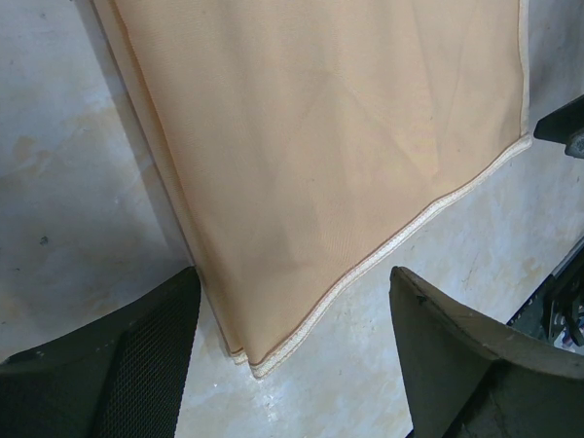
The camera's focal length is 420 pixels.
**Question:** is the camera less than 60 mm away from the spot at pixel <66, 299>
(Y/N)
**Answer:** N

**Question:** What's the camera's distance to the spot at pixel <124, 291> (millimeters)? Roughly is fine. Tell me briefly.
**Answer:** Approximately 137 mm.

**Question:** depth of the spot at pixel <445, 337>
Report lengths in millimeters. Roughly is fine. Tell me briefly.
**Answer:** Depth: 92 mm.

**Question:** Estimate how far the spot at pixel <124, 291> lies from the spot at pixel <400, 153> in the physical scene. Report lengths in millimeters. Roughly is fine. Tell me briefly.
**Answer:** Roughly 142 mm.

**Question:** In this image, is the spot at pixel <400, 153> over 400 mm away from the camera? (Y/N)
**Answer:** N

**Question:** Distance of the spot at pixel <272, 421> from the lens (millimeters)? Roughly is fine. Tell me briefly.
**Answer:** Somewhere near 201 mm.

